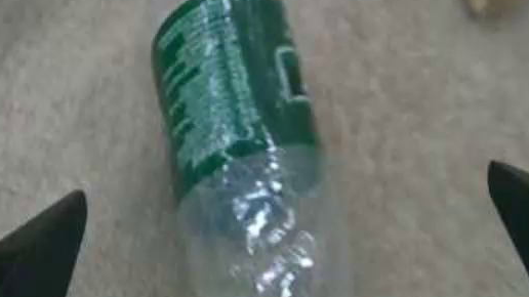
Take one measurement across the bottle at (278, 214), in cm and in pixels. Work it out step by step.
True size ≈ 5.3 cm
Edge pixels: (183, 235), (334, 203)
Apparent size = √((334 - 183)² + (235 - 203)²) = 154 px
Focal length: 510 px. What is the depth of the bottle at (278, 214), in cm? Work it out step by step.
Depth = focal length · true size / apparent size = 510 · 5.3 / 154 = 17.6 cm
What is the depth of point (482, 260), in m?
0.212
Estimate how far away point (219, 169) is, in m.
0.163
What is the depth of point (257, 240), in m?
0.162
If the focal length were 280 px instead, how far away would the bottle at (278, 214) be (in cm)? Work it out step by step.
Depth = focal length · true size / apparent size = 280 · 5.3 / 154 = 9.6 cm
